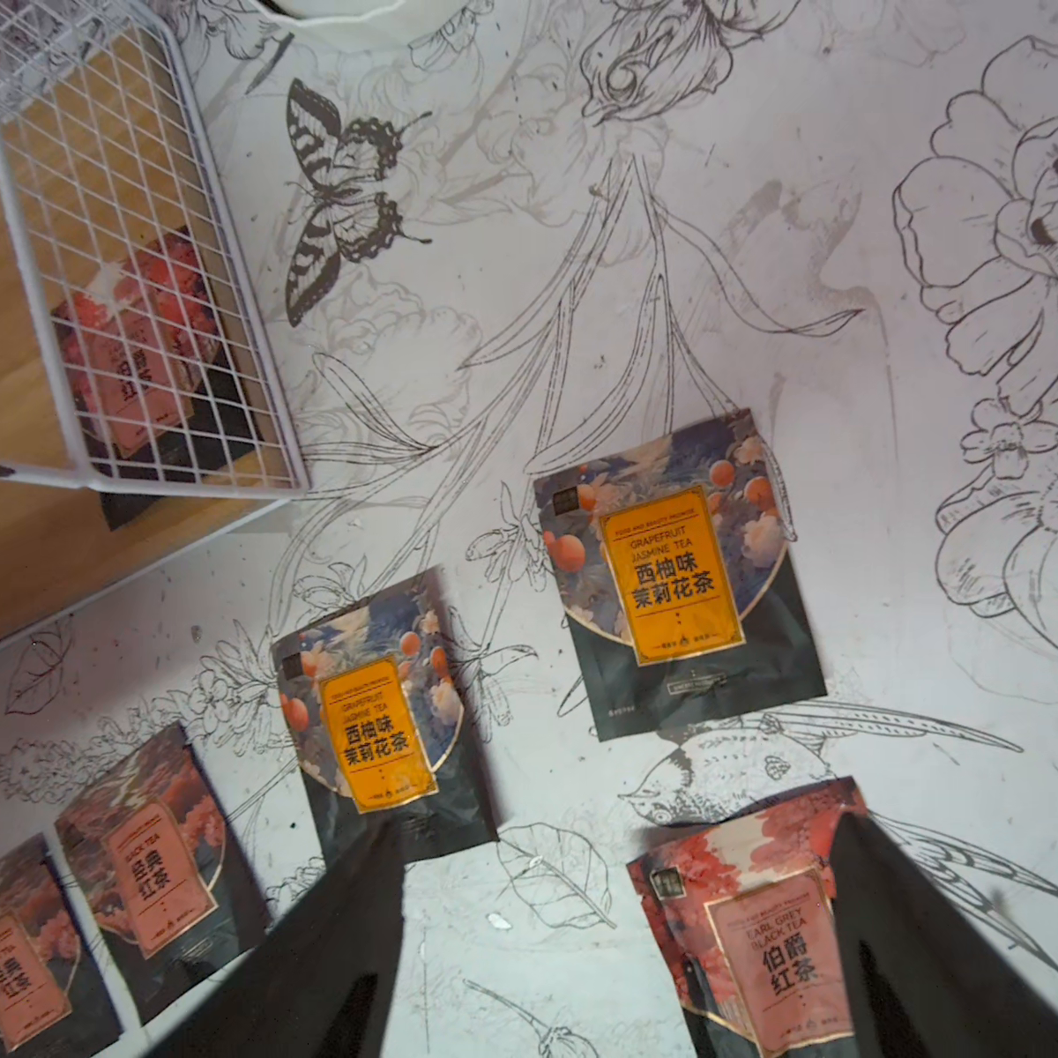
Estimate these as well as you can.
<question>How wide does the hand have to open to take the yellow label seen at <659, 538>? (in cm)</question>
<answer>Somewhere near 3.7cm.</answer>
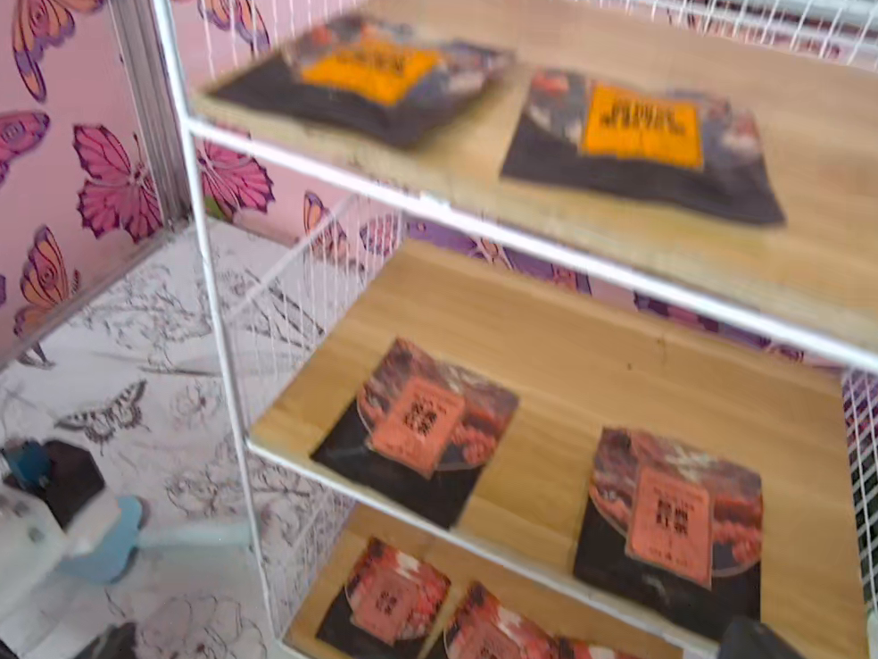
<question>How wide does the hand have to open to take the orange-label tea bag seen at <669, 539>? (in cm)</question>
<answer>Somewhere near 3.8cm.</answer>
